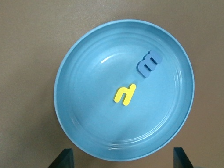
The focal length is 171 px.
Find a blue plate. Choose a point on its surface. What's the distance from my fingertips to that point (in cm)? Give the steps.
Where the fingertips would meet: pixel (124, 150), depth ≈ 16.4 cm
Blue plate: pixel (81, 127), depth ≈ 23.4 cm
Forward = object depth - fingertip depth = 23.4 - 16.4 = 7.0 cm
Right of the fingertips ≈ -6.3 cm
Down from the fingertips ≈ -0.6 cm
Distance = √(forward² + right² + down²) = √(7.0² + (-6.3)² + (-0.6)²) = 9.4 cm
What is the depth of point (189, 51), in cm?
27.2
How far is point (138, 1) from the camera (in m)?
0.232
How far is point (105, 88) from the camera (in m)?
0.240
